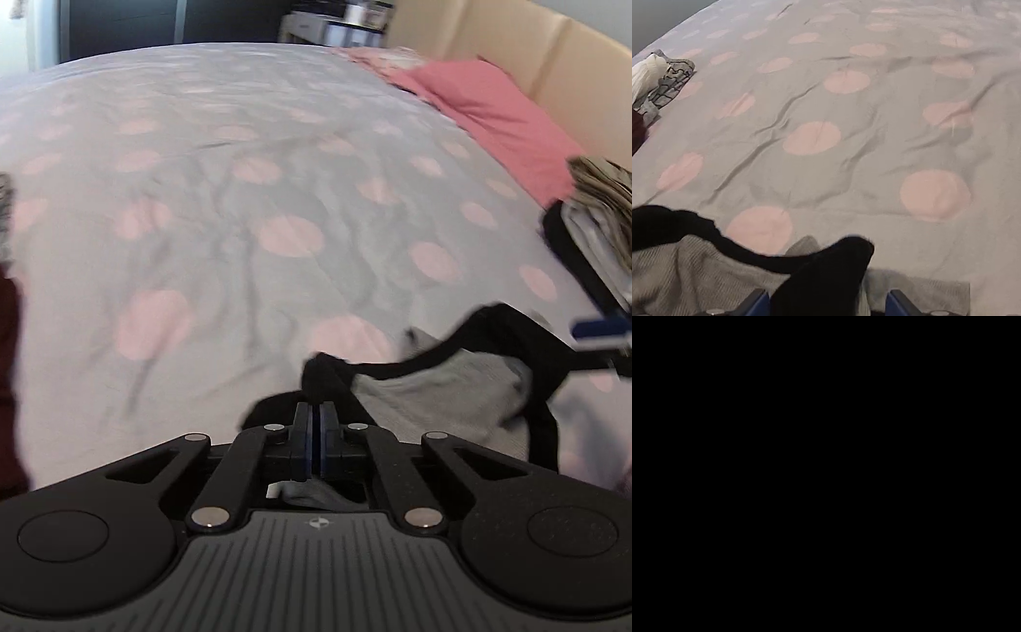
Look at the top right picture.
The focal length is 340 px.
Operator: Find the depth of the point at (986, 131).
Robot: 396 mm
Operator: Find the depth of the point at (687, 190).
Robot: 398 mm
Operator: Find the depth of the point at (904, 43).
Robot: 642 mm
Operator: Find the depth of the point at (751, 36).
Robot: 836 mm
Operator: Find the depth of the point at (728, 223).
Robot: 346 mm
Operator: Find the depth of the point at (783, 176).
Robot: 387 mm
